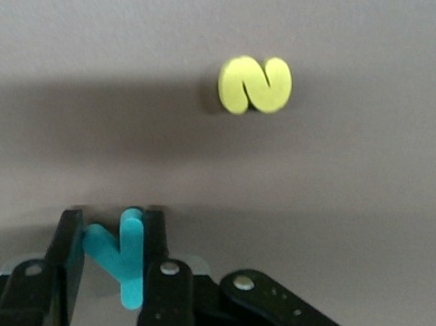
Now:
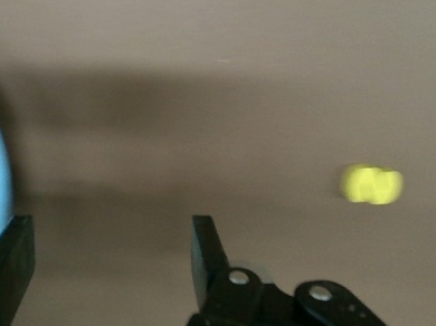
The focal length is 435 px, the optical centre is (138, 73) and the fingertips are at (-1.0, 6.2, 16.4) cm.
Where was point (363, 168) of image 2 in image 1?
[237, 58]
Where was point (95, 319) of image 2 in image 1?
out of view
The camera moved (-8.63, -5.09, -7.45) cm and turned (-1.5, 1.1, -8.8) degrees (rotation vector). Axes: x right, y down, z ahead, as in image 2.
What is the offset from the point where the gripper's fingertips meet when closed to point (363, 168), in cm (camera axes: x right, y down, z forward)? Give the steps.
Match in image 1: (237, 58)
Lens distortion: small
Corrected for the turn = (237, 58) rotated by (1.5, -1.1, 8.8) degrees = (230, 61)
Disparity in x = 230 - 363 = -133 px
Pixels from centre = 230 - 138 = 92 px
Depth = (focal length * move right - pixels from centre * move ahead) / disparity = (435 * (-8.63) - 92 * (-7.45)) / (-133) = (-3754.05 - (-685.4)) / (-133) = -3068.65 / (-133) = 23.1 cm
Right of the camera = (x - centre x) * depth / focal length = (363 - 138) * 23.1 / 435 = 11.9 cm
Down from the camera = (y - centre y) * depth / focal length = (168 - 73) * 23.1 / 435 = 5.0 cm
Offset = (right, down, depth) - fingertips = (11.9, 5.0, 23.1) - (-1.0, 6.2, 16.4) = (12.9, -1.2, 6.7) cm
Would the fingertips close on that exact spot? no
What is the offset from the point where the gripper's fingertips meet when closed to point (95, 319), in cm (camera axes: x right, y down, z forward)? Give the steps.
Match in image 1: out of view, so can't triangulate
Estimated depth ~ 23.9 cm
Right of the camera ~ -2.4 cm
Down from the camera ~ 13.7 cm
Offset = (right, down, depth) - fingertips = (-2.4, 13.7, 23.9) - (-1.0, 6.2, 16.4) = (-1.4, 7.5, 7.5) cm
Would the fingertips close on that exact spot? no
